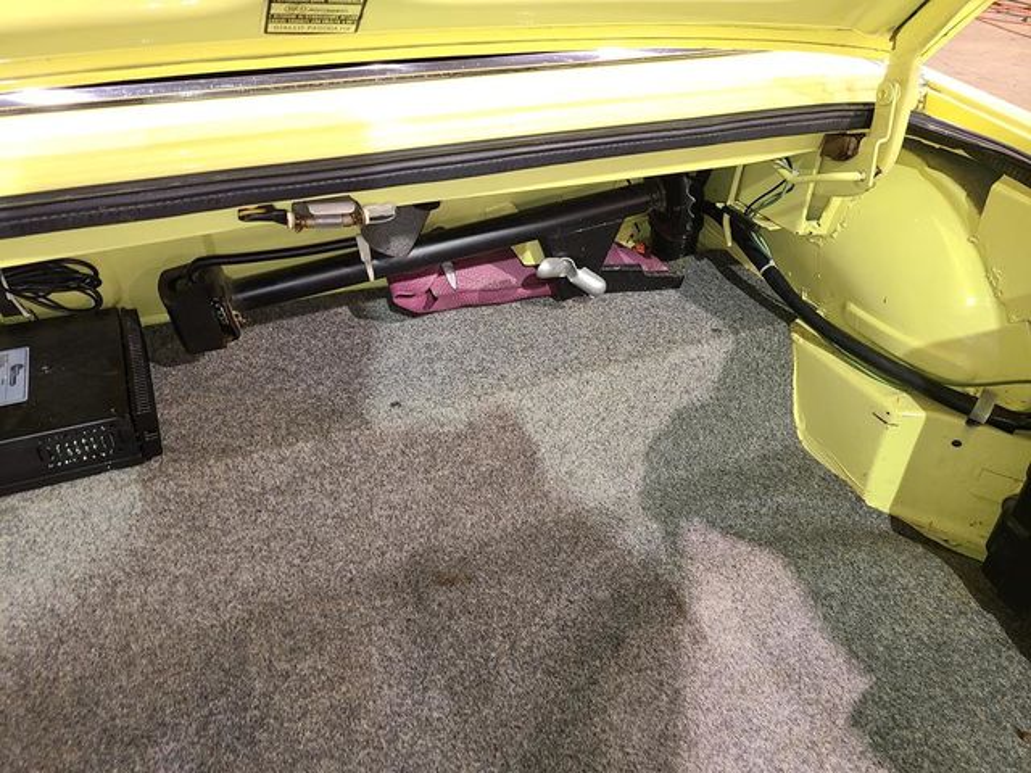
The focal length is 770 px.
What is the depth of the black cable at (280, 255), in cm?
86.0
